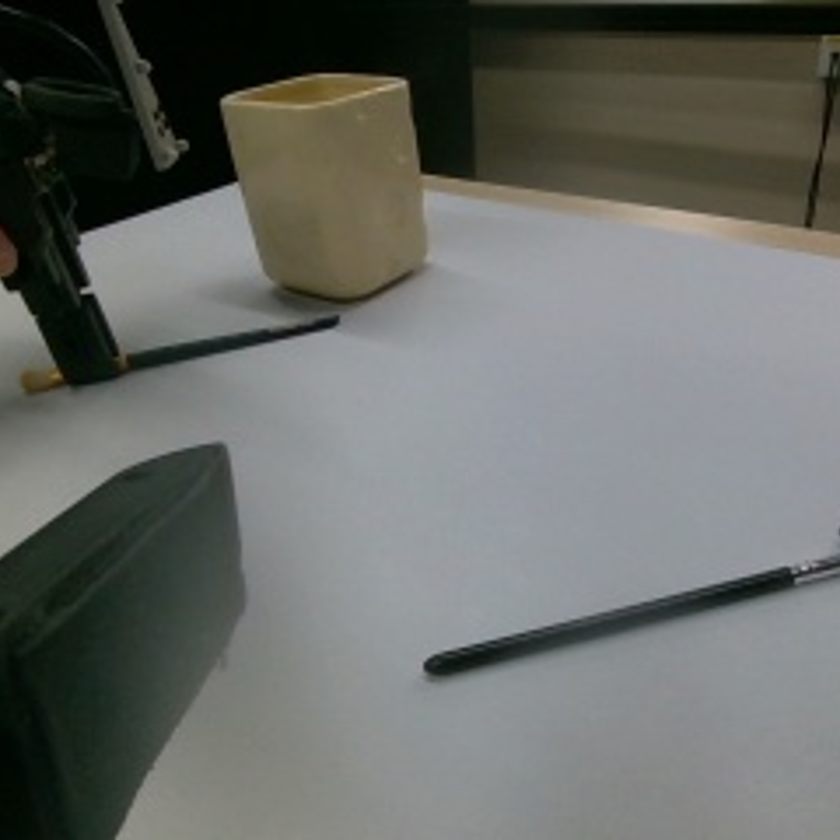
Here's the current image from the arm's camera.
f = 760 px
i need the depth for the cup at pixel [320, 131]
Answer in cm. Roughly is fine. Close to 38 centimeters.
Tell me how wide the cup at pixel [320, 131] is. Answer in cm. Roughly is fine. Probably around 10 centimeters.
